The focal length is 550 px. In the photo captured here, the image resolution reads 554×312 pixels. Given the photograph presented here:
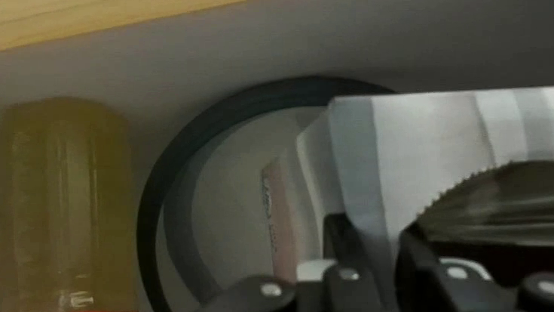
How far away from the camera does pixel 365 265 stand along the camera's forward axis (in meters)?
0.13

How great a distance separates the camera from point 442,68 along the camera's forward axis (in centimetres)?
39.2

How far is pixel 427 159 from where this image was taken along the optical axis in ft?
0.54

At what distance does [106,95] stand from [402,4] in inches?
7.99

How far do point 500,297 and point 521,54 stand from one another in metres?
0.30

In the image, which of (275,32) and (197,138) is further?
(197,138)

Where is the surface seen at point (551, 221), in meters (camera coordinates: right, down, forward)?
(0.081, 0.020, 0.163)

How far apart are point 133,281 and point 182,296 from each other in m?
0.07

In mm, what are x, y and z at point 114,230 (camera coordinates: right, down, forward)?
(-115, 53, 388)

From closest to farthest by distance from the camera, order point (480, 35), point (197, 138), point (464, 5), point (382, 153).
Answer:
1. point (382, 153)
2. point (464, 5)
3. point (480, 35)
4. point (197, 138)

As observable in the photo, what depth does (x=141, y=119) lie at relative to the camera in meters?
0.43

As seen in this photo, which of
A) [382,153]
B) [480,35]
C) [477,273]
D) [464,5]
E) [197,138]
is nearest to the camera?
[477,273]

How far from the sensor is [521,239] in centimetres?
16.2

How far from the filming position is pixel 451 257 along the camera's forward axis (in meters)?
0.16

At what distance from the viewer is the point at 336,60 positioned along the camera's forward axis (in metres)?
0.37

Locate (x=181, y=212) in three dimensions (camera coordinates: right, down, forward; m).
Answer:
(-0.076, 0.045, 0.436)

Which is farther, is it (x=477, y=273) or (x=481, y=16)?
(x=481, y=16)

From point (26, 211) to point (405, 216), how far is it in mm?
286

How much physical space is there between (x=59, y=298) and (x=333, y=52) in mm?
233

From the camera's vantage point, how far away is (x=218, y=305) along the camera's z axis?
0.11 meters

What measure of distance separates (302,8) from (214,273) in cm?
24.7

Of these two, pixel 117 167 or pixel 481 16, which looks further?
pixel 117 167

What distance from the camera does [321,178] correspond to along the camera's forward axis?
0.18m
